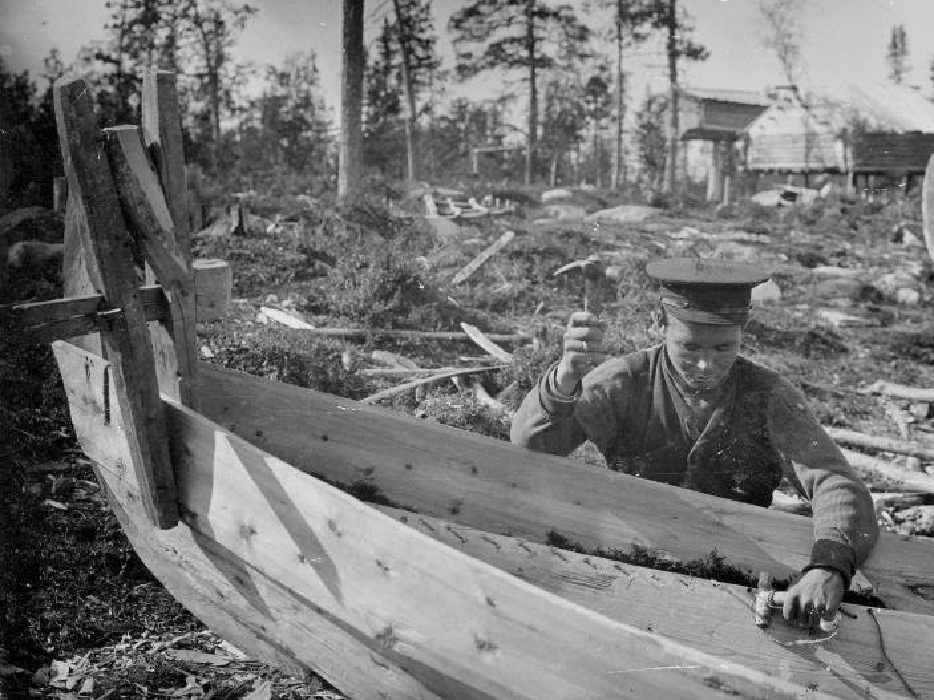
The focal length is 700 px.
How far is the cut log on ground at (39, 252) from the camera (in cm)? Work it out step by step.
Endpoints: (7, 256), (63, 249)
Physical size ≈ 33.4 cm
Size in the image = √((63 − 7)² + (256 − 249)²) = 56 px
Distance = focal length × physical size ÷ size in the image = 700 × 33.4 ÷ 56 = 417.5 cm
